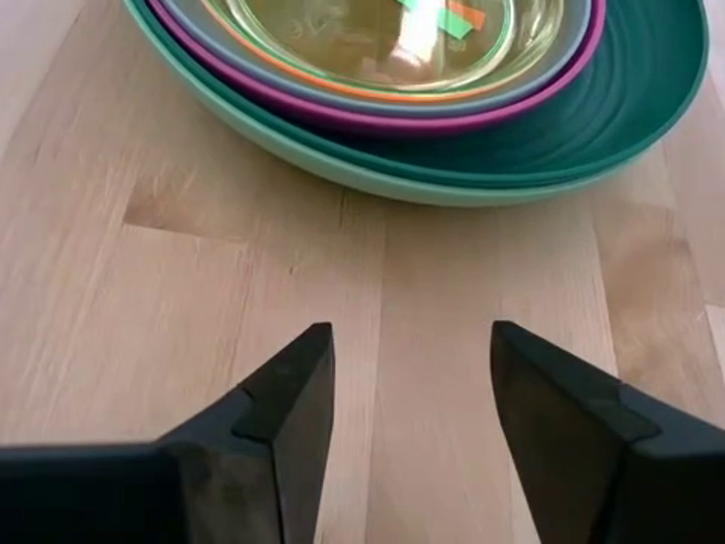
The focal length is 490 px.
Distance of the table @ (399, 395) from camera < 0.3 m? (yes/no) Yes
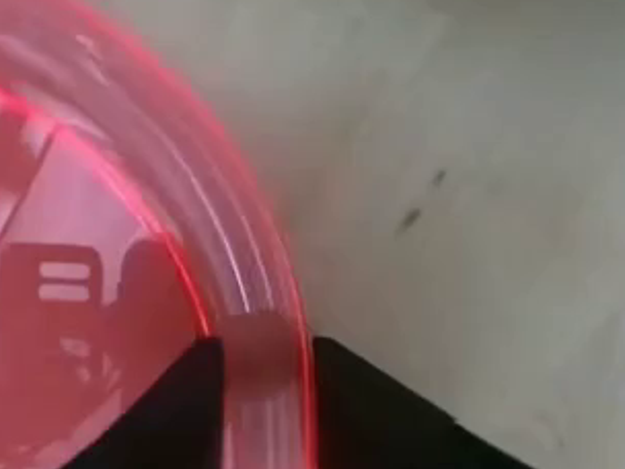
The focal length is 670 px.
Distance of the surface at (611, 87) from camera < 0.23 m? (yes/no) Yes
